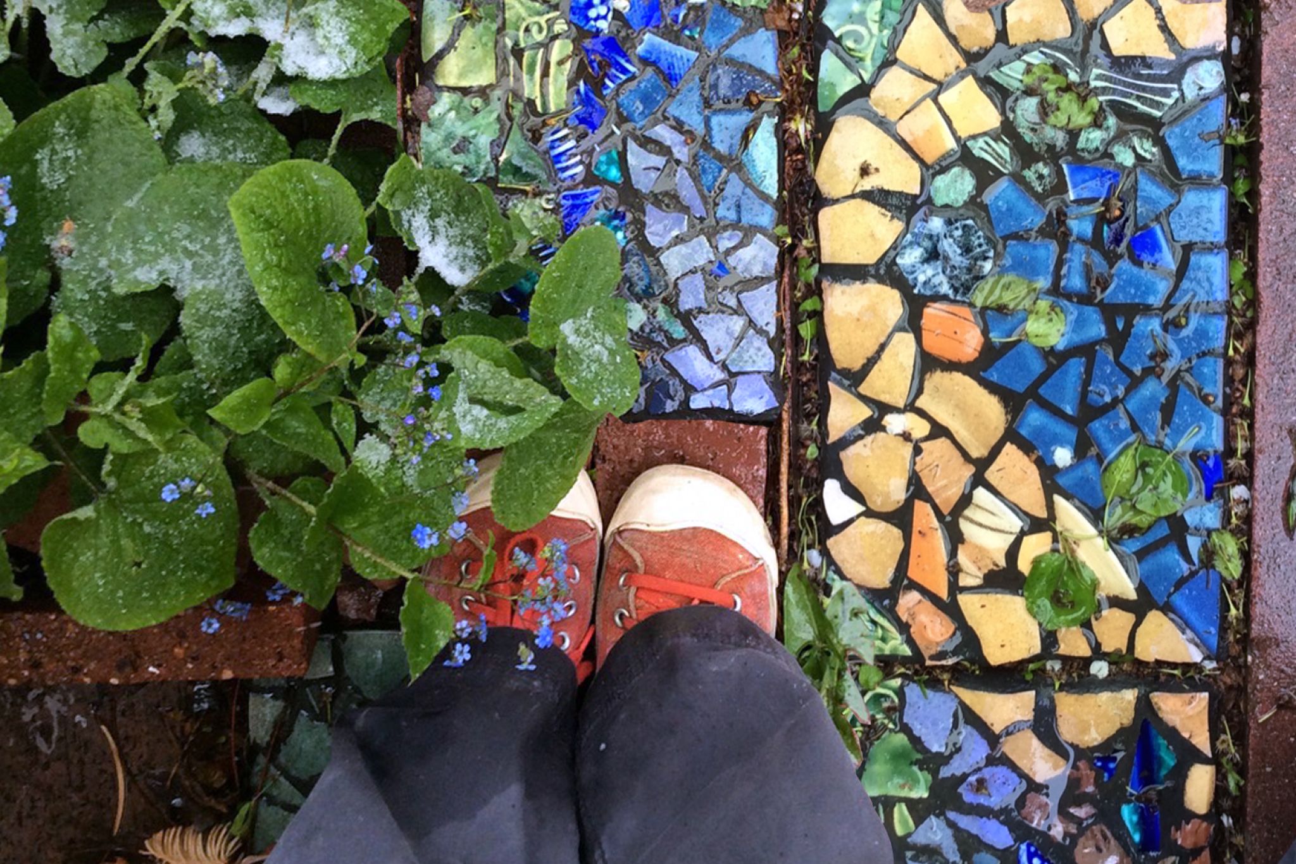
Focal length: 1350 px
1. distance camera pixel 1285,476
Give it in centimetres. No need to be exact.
The range from the camera to pixel 1285,476 is 91 centimetres.
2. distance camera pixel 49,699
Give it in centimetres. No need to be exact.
The range from the camera to pixel 49,699 is 88 centimetres.
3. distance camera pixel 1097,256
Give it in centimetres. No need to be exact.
The range from the camera to pixel 1097,256 is 90 centimetres.
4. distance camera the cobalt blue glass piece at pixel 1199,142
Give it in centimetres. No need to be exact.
The range from the camera to the cobalt blue glass piece at pixel 1199,142 is 90 centimetres.
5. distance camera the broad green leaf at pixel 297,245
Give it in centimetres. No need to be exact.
The range from the camera to the broad green leaf at pixel 297,245 is 63 centimetres.
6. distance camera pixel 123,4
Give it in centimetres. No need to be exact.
The range from the camera to pixel 123,4 is 70 centimetres.
